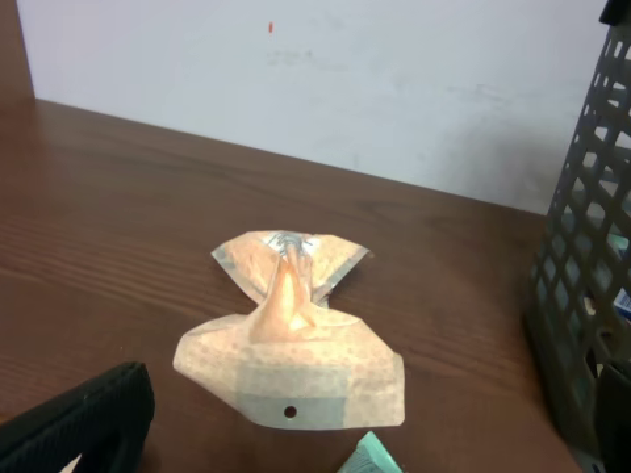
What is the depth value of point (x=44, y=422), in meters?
0.067 m

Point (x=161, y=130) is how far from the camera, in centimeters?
63.7 cm

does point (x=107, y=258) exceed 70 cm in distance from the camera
no

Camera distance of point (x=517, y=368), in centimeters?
33.0 cm

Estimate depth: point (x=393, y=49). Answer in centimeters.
52.5 cm

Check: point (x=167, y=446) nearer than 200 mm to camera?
no

